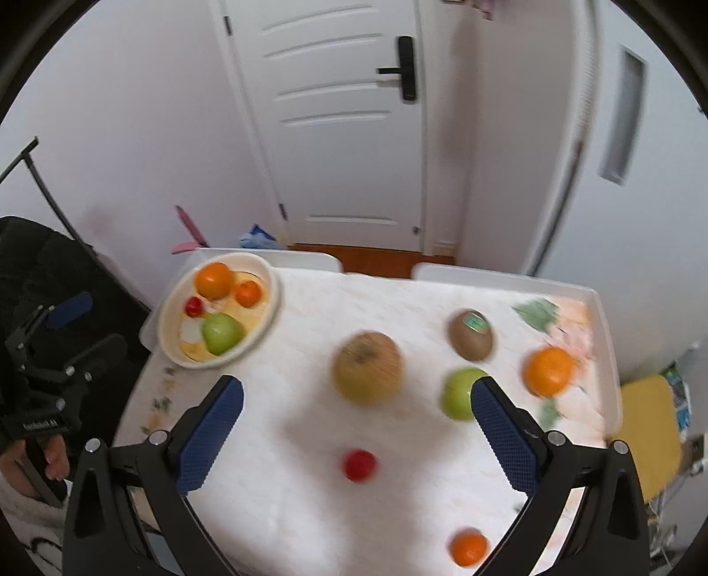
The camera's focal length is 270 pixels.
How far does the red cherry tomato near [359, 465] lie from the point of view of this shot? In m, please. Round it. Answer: ~0.21 meters
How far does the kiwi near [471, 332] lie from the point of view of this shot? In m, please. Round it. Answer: ~0.27 meters
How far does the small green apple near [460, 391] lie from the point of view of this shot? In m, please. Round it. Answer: ~0.22 meters
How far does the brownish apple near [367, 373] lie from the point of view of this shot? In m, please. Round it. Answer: ~0.23 meters
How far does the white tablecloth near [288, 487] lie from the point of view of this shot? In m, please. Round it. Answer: ~0.22 meters
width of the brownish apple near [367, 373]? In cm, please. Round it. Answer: ~7 centimeters
